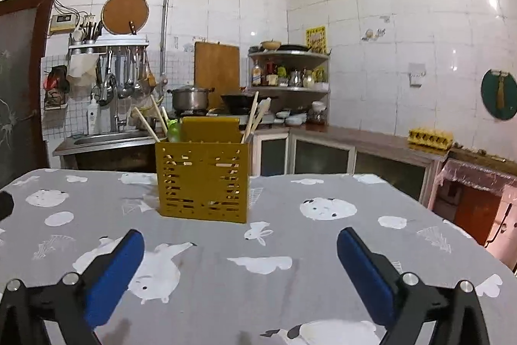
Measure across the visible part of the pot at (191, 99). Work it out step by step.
Actual size: about 15.9 cm
Opposite edges: (190, 85), (192, 110)
Apparent size = sqrt((192 - 190)^2 + (110 - 85)^2) = 25 px
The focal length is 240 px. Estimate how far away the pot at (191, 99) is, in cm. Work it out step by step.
Distance from the camera = focal length * actual size / apparent size = 240 * 15.9 / 25 = 152.6 cm
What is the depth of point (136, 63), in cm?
147.1
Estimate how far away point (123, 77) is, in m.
1.434
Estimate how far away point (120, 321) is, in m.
0.164
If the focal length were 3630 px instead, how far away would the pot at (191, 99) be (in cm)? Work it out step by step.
Distance from the camera = focal length * actual size / apparent size = 3630 * 15.9 / 25 = 2308.7 cm
